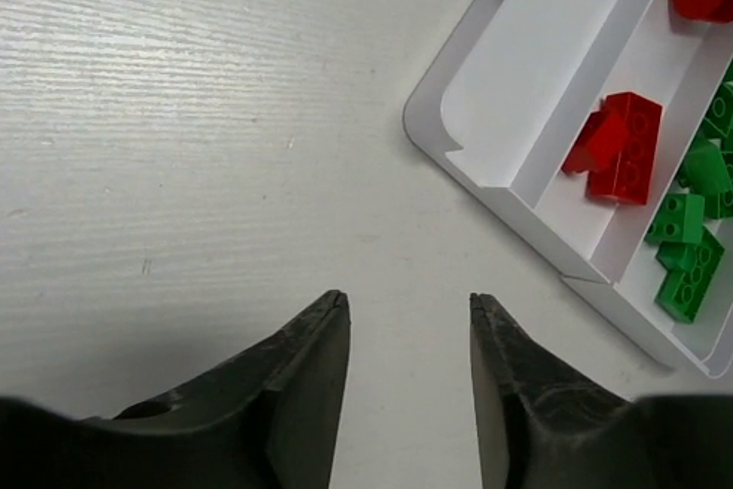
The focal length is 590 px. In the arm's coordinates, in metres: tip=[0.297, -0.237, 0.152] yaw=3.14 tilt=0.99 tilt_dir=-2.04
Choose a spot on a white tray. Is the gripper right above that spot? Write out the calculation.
White tray: pixel (570, 26)
Spot straight below the gripper: (248, 266)
Gap right in the image ≈ 0.191 m
Gap up in the image ≈ 0.137 m
Image right, in the arm's axes = (cos(yaw), sin(yaw)) = (cos(3.14), sin(3.14)) = (-1.000, 0.002)
Image up, in the arm's axes = (-sin(yaw), cos(yaw)) = (-0.002, -1.000)
Move = gap right · image right + gap up · image up = 0.191 · (-1.000, 0.002) + 0.137 · (-0.002, -1.000) = (-0.191, -0.137) m
New position = tip + move = (0.297, -0.237) + (-0.191, -0.137) = (0.106, -0.374) m
Length of the move = √((-0.191)² + (-0.137)²) = 0.235 m
Lined up (within 0.02 m)? 0.235 ≥ 0.02, so no
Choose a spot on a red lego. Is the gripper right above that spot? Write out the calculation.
Red lego: pixel (623, 182)
Spot straight below the gripper: (248, 266)
Gap right in the image ≈ 0.217 m
Gap up in the image ≈ 0.043 m
Image right, in the arm's axes = (cos(yaw), sin(yaw)) = (cos(3.14), sin(3.14)) = (-1.000, 0.002)
Image up, in the arm's axes = (-sin(yaw), cos(yaw)) = (-0.002, -1.000)
Move = gap right · image right + gap up · image up = 0.217 · (-1.000, 0.002) + 0.043 · (-0.002, -1.000) = (-0.217, -0.043) m
New position = tip + move = (0.297, -0.237) + (-0.217, -0.043) = (0.080, -0.280) m
Length of the move = √((-0.217)² + (-0.043)²) = 0.221 m
Lined up (within 0.02 m)? 0.221 ≥ 0.02, so no
